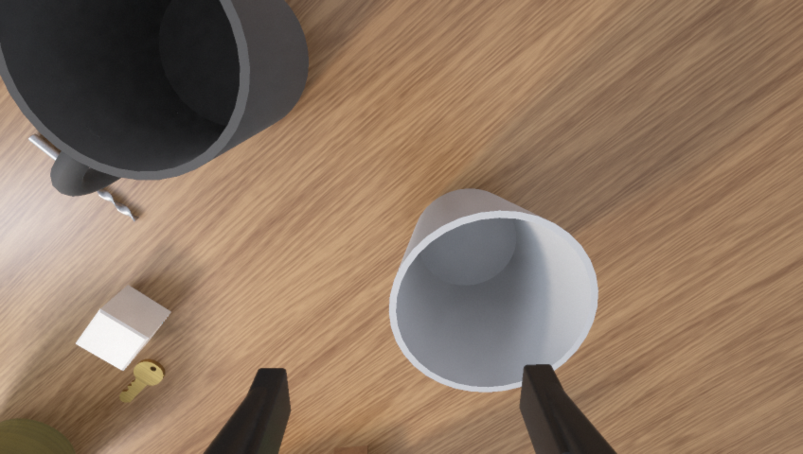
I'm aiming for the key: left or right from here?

I'm going with left.

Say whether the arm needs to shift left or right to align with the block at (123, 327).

From what I can see, left.

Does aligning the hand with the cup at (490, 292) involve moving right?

yes

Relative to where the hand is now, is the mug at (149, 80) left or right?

My answer: left.

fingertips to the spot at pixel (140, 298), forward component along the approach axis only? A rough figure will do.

The spot at pixel (140, 298) is 16 centimetres ahead.

